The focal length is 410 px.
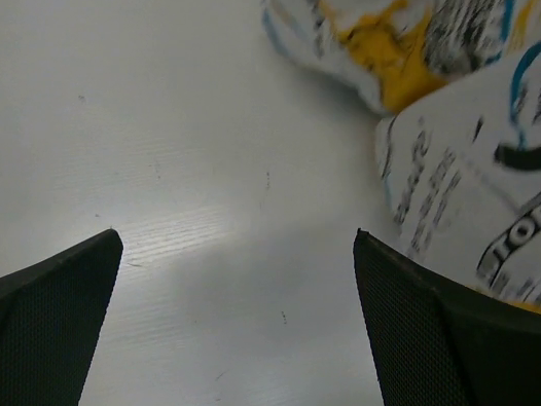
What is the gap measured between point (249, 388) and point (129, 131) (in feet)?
0.872

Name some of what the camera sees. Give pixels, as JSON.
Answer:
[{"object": "shorts", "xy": [458, 147]}]

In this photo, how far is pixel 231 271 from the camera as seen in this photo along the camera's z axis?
381 millimetres

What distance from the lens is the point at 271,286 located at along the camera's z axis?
0.385m

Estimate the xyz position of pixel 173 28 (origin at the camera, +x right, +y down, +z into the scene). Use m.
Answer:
(-0.099, -0.178, 0.400)

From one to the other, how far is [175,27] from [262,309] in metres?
0.293

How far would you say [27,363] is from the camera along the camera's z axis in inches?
3.39

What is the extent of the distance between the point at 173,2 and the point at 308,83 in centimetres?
16.2

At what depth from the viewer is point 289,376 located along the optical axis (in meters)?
0.379

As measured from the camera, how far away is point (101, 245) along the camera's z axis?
0.417 feet

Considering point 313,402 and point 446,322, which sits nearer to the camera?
point 446,322

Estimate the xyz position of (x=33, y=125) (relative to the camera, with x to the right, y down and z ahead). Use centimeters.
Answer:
(-22.4, -7.3, 36.7)

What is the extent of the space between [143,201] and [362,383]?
10.57 inches

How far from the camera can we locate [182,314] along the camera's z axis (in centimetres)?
37.0

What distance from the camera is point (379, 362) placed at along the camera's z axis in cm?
12.1

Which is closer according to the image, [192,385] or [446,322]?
[446,322]

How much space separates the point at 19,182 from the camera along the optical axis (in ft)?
1.179
